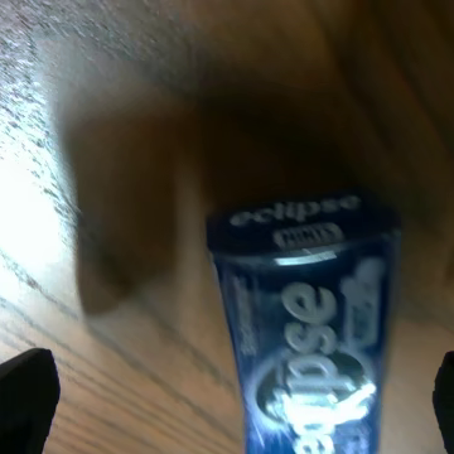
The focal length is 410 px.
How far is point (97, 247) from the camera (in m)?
0.10
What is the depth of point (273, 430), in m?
0.10
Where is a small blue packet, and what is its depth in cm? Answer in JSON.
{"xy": [305, 251], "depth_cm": 7.6}
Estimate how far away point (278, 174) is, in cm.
9.3
